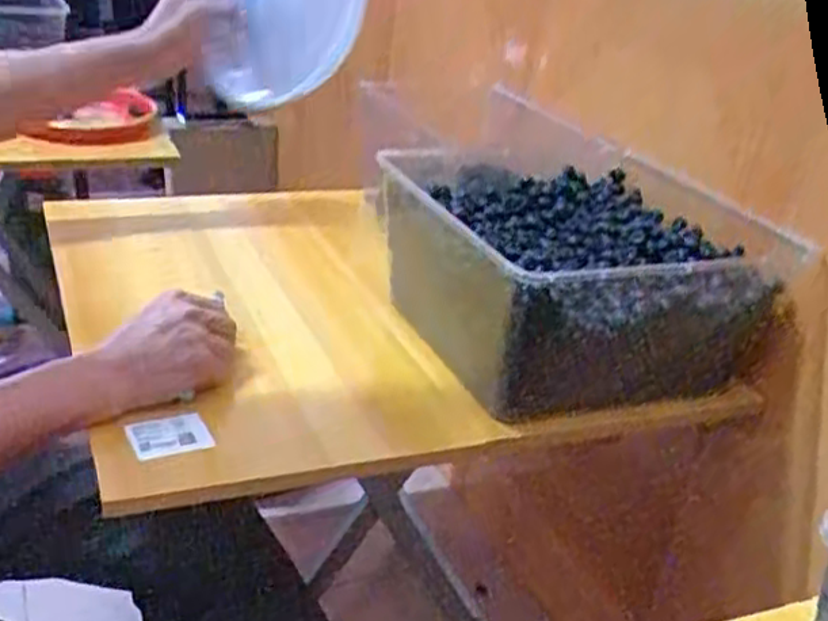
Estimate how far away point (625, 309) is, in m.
0.772
